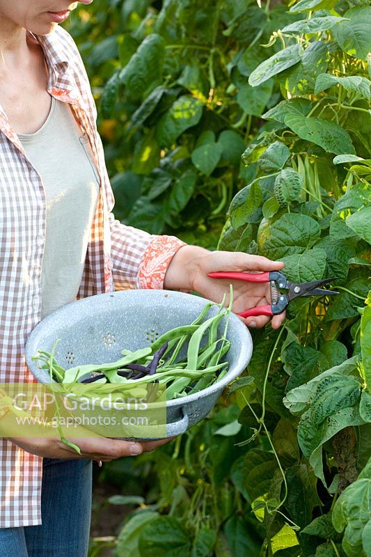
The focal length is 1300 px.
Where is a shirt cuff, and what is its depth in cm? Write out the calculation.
Location: (157, 261)
Opposite edges: (142, 287), (171, 236)
Size in pixels = sqrt((171 - 142)^2 + (287 - 236)^2) = 59 px
Actual size ≈ 8.8 cm
Depth = focal length * actual size / size in pixels = 1300 * 8.8 / 59 = 193.9 cm
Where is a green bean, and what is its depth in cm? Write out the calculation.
Location: (104, 366)
Opposite edges: (64, 378), (150, 351)
Size in pixels = sqrt((150 - 64)^2 + (378 - 351)^2) = 90 px
Actual size ≈ 11.8 cm
Depth = focal length * actual size / size in pixels = 1300 * 11.8 / 90 = 170.4 cm
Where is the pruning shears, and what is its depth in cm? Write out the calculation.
Location: (275, 293)
Opposite edges: (207, 275), (338, 293)
Size in pixels = sqrt((338 - 207)^2 + (293 - 275)^2) = 132 px
Actual size ≈ 17.8 cm
Depth = focal length * actual size / size in pixels = 1300 * 17.8 / 132 = 175.3 cm
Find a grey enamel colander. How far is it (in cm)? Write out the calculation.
Location: (134, 331)
Opposite edges: (40, 323), (245, 367)
Size in pixels = sqrt((245 - 40)^2 + (367 - 323)^2) = 210 px
Actual size ≈ 29.2 cm
Depth = focal length * actual size / size in pixels = 1300 * 29.2 / 210 = 180.8 cm
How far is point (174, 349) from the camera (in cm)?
179.5
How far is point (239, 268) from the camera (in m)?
1.796
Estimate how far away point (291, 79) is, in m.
1.813
